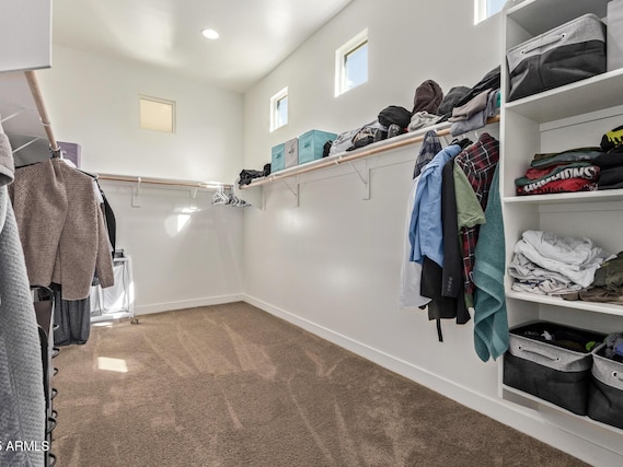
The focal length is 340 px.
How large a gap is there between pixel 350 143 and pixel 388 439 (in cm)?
200

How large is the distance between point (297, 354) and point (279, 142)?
2502 millimetres

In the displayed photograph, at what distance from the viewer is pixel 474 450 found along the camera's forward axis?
1.62m

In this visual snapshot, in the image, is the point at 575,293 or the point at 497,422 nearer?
the point at 575,293

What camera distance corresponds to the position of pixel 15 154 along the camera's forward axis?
5.78ft

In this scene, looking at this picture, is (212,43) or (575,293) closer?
(575,293)

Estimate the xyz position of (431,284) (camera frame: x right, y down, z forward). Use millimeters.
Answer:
(569, 242, 1587)

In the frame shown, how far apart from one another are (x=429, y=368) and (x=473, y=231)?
115 cm

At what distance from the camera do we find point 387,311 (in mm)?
2583

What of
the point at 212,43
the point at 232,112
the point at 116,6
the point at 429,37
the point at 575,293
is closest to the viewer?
the point at 575,293

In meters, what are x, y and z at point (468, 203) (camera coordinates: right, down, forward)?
(0.71, -0.13, 1.52)

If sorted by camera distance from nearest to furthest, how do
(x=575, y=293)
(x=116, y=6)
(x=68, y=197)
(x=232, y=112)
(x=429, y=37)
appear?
(x=575, y=293) < (x=68, y=197) < (x=429, y=37) < (x=116, y=6) < (x=232, y=112)

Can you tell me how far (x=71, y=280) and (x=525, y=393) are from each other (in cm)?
209

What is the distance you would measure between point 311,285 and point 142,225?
2.31 meters

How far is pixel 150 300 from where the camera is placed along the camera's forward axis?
4.31 meters

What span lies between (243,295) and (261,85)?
9.47 ft

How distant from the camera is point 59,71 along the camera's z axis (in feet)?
12.5

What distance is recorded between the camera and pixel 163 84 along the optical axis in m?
4.40

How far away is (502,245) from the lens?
1.52m

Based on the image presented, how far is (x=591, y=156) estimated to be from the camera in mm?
1331

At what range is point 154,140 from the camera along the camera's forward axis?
14.3ft

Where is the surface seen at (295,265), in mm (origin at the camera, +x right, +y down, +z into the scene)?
(-176, 348, 3744)

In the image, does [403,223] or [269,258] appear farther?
[269,258]
